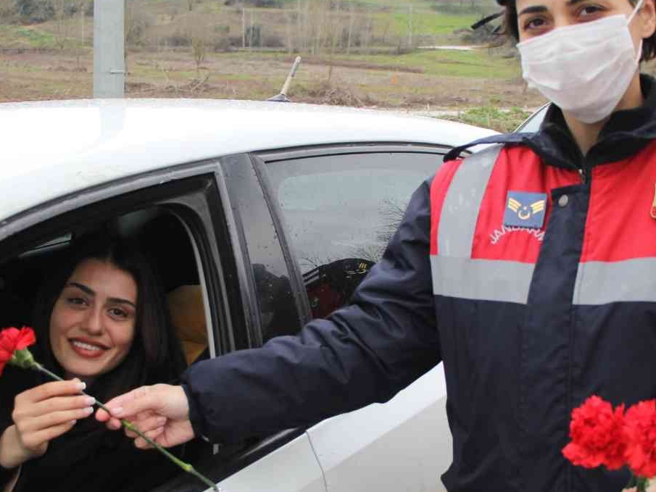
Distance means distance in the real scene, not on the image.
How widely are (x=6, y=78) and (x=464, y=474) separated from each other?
28.1 m

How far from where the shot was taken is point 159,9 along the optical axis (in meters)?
60.1

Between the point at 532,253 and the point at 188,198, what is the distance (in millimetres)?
680

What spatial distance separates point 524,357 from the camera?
147 cm

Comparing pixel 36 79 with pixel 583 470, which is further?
pixel 36 79

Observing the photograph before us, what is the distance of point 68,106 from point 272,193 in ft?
2.17

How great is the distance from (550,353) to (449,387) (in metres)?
0.25

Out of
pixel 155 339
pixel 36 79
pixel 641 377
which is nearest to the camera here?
pixel 641 377

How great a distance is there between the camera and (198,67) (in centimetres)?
3394

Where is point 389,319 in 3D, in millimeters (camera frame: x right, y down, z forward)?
(115, 138, 1735)

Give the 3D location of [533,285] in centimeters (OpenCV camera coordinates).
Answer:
(33, 6, 148)

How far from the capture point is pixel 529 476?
4.90ft

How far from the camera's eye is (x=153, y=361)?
2.01 m

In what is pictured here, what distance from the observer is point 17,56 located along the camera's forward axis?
36.7 m

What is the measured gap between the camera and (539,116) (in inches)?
272

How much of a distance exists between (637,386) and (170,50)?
147ft

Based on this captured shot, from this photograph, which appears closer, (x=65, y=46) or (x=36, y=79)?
(x=36, y=79)

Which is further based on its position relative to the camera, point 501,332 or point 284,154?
point 284,154

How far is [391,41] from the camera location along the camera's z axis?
187 feet

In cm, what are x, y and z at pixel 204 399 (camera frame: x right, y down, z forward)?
(-22, 27, 166)

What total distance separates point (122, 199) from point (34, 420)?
426mm

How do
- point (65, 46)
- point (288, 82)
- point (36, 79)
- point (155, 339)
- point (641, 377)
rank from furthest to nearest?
point (65, 46), point (36, 79), point (288, 82), point (155, 339), point (641, 377)

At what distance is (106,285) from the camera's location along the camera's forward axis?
6.58 ft
